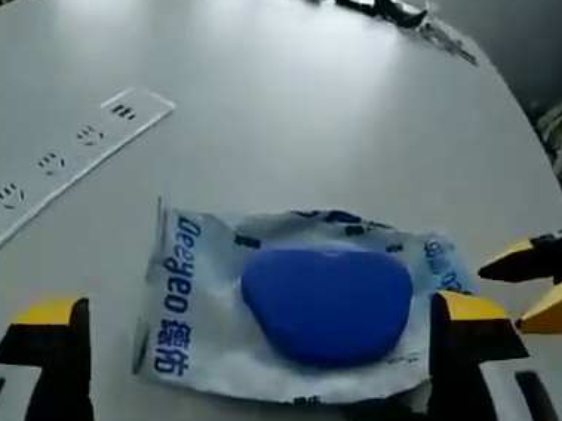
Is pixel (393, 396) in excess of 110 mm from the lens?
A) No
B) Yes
B)
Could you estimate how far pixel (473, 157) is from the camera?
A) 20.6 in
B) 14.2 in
B)
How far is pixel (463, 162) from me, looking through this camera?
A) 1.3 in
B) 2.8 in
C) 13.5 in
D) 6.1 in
C)
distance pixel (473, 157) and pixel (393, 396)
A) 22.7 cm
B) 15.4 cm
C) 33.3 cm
C)
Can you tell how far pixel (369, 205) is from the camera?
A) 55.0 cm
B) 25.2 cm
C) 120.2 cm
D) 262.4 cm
B)
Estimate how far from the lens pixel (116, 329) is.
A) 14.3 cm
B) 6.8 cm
A)
